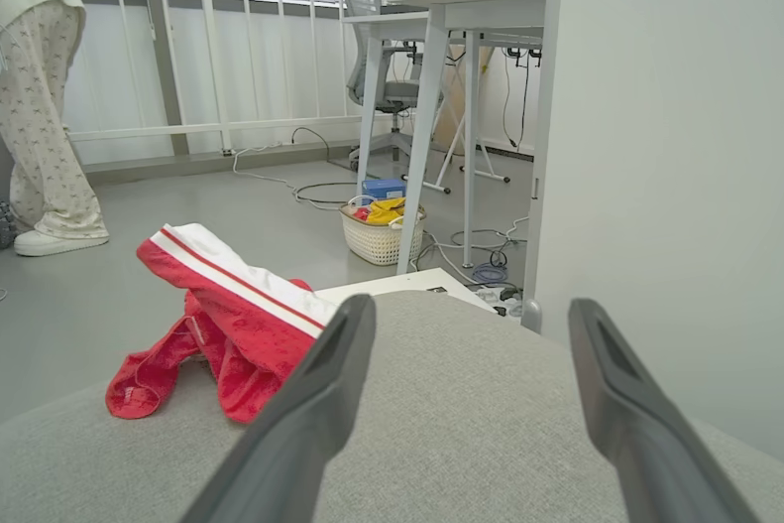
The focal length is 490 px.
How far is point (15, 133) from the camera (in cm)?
153.8
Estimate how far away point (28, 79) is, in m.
1.49
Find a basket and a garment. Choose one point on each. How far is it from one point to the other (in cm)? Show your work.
Basket: at (372, 240), depth ~ 154.7 cm
Garment: at (55, 205), depth ~ 166.8 cm
Offset in the image plane ~ 114.7 cm
Depth offset = 166.8 - 154.7 = 12.1 cm
Total distance = sqrt(offset in the image plane**2 + depth offset**2) = sqrt(114.7**2 + 12.1**2) = 115.3 cm
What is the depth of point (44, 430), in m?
0.38
